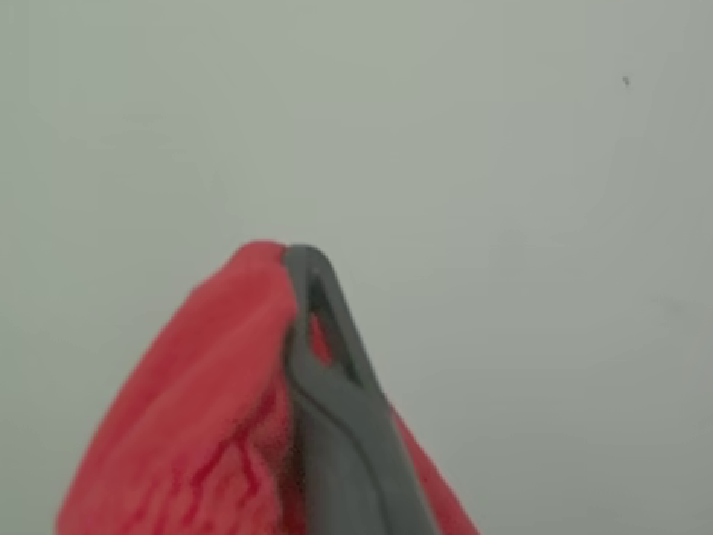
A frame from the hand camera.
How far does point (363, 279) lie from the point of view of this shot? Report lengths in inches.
Roughly 23.1 inches from the viewpoint.
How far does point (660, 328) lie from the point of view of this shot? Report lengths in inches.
Roughly 21.5 inches from the viewpoint.
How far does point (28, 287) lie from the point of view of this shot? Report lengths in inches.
Roughly 26.4 inches from the viewpoint.
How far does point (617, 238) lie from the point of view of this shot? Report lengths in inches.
Roughly 21.0 inches from the viewpoint.
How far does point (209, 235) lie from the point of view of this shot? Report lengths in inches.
Roughly 24.0 inches from the viewpoint.
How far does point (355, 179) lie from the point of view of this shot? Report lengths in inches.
Roughly 22.2 inches from the viewpoint.
